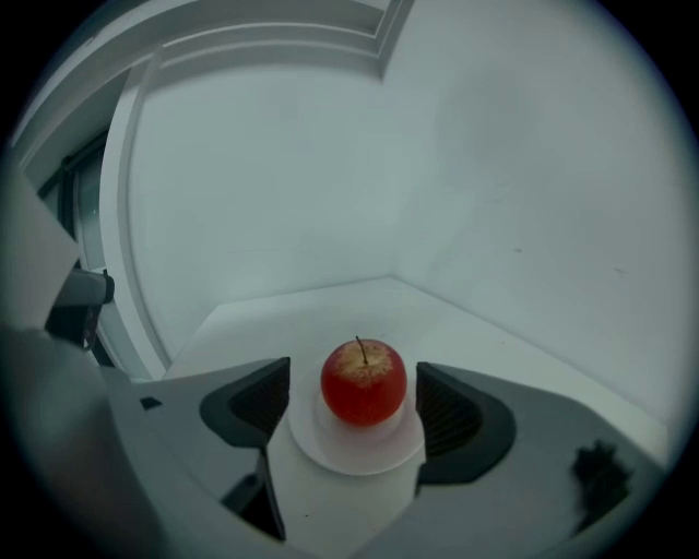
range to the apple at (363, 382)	115 millimeters.
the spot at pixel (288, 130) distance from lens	383 millimeters.
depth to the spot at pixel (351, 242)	561 millimeters.
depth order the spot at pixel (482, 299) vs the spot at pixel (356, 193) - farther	The spot at pixel (356, 193).
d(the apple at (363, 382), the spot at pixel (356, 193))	545 millimeters.
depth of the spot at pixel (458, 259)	358 millimeters.
